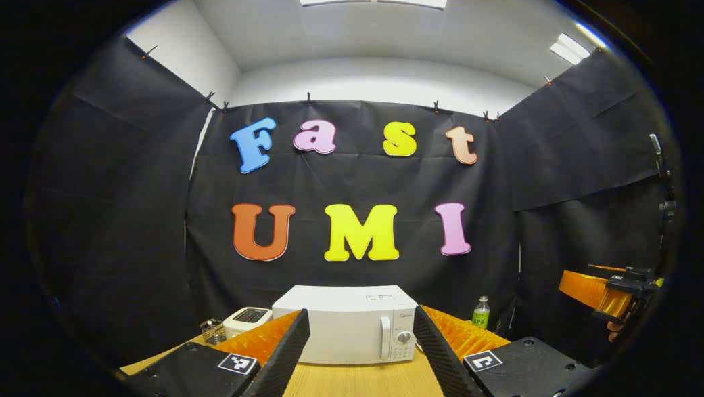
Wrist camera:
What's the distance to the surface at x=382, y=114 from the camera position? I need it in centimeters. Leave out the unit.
112.6

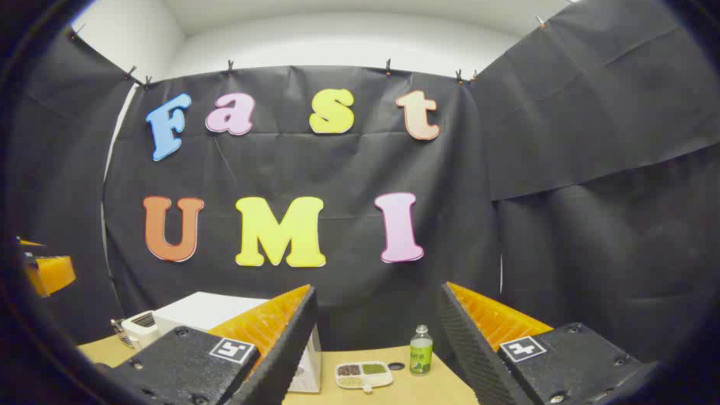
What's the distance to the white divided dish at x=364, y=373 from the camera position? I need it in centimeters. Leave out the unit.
57.6

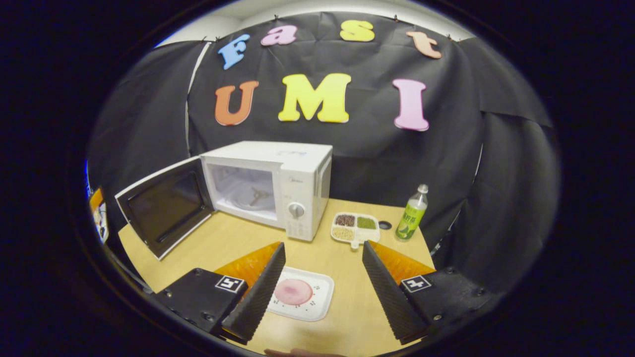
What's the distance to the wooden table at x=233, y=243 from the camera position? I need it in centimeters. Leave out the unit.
40.6

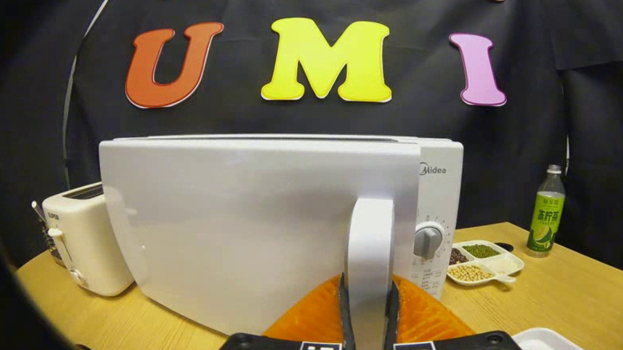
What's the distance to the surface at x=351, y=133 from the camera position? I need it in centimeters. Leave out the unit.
60.8

